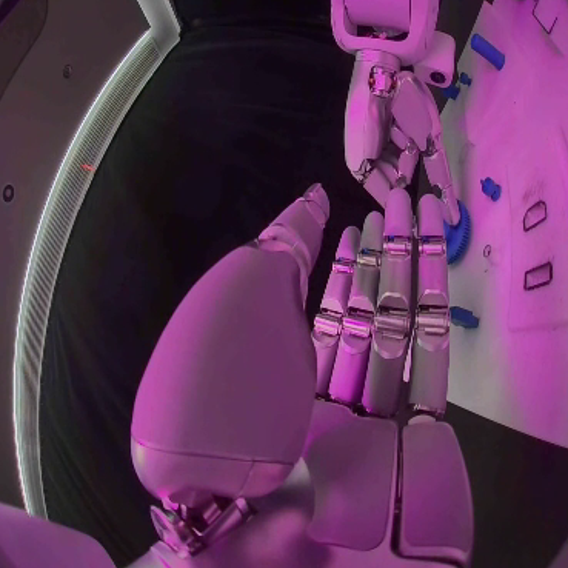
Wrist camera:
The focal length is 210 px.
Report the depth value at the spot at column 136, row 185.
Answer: 777 millimetres
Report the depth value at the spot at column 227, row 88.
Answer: 773 millimetres
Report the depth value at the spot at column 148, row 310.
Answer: 674 millimetres
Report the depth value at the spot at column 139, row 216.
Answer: 744 millimetres
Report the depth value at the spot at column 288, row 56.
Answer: 747 millimetres
